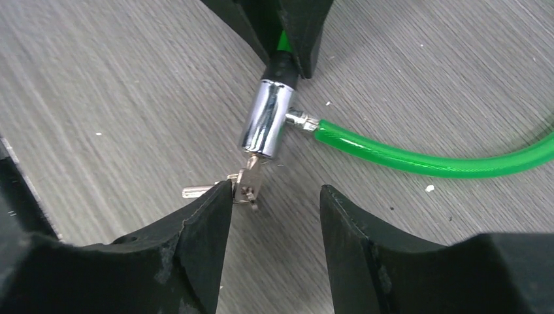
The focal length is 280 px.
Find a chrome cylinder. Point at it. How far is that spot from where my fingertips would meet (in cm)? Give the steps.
Where the fingertips would meet: at (272, 190), depth ≈ 14.9 cm
Chrome cylinder: at (262, 131), depth ≈ 14.8 cm
Ahead = object depth − fingertip depth = 14.8 − 14.9 = -0.1 cm
Right of the fingertips ≈ -0.5 cm
Down from the fingertips ≈ -3.1 cm
Straight-line distance = √(ahead² + right² + down²) = √((-0.1)² + (-0.5)² + (-3.1)²) = 3.1 cm
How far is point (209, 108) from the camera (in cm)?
17.4
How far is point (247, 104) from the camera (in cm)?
17.6
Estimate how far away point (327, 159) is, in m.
0.171
